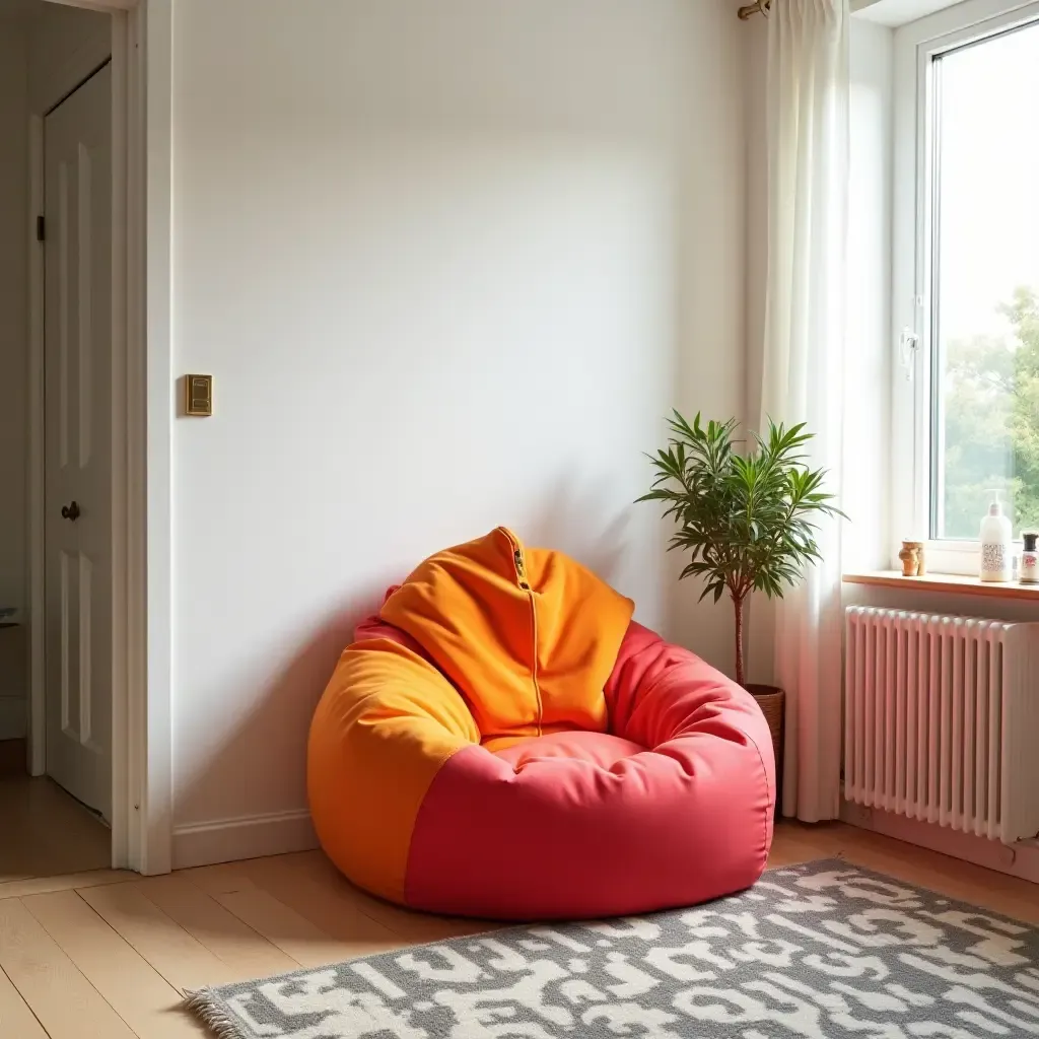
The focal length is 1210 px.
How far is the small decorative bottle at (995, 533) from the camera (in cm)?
327.0
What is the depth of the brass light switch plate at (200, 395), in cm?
314.6
